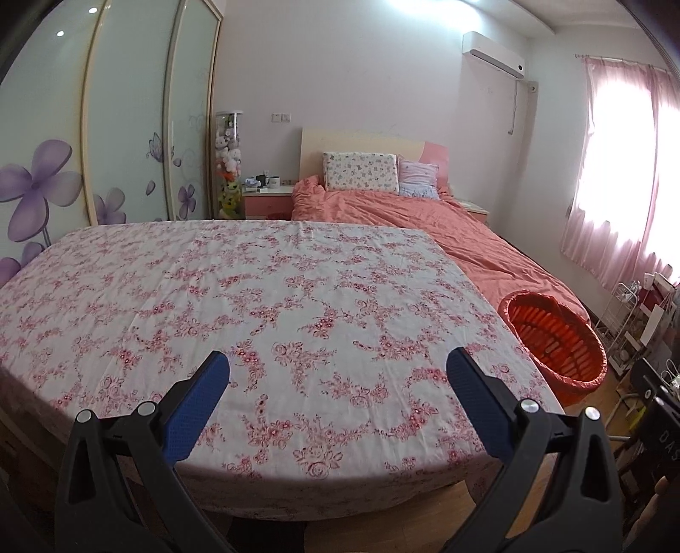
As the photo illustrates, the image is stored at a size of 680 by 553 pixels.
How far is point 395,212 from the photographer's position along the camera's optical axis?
71.14 inches

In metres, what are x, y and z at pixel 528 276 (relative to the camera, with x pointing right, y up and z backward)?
(1.011, 0.008, -1.133)

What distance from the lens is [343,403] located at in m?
0.236

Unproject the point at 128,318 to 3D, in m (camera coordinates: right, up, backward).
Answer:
(-0.301, -0.059, -0.283)

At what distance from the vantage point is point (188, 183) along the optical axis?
177.0 cm

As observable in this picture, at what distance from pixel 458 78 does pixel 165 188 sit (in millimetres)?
2970

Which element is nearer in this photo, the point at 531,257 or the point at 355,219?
the point at 355,219

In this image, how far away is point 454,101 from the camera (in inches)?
84.38

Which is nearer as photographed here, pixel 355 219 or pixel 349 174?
pixel 355 219

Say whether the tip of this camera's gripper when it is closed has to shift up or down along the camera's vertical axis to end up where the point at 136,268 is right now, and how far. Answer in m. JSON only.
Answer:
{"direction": "up", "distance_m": 0.053}

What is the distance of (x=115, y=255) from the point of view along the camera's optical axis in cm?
42.9

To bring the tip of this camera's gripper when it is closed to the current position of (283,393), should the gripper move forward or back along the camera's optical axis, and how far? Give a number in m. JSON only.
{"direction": "forward", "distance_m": 0.107}

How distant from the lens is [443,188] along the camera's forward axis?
2453mm

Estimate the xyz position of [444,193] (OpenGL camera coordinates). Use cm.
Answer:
(107.2, 85.9, -242.2)

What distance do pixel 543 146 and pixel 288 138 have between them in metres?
2.920

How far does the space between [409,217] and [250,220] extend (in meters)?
1.368

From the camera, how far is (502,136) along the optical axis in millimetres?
2379

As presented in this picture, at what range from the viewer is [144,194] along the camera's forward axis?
118.2 cm

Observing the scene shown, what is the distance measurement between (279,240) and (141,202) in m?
1.240

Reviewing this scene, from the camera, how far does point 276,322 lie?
0.330 meters

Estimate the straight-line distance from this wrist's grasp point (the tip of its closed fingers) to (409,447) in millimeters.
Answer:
150

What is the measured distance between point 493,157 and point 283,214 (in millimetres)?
2524

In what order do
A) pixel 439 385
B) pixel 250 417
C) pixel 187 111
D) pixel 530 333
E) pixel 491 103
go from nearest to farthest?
1. pixel 250 417
2. pixel 439 385
3. pixel 530 333
4. pixel 187 111
5. pixel 491 103

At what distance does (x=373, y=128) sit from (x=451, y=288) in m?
2.320

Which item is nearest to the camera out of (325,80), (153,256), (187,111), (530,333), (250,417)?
(250,417)

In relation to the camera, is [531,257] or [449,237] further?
[531,257]

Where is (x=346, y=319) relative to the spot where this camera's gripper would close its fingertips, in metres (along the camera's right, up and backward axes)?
(0.010, -0.021, -0.218)
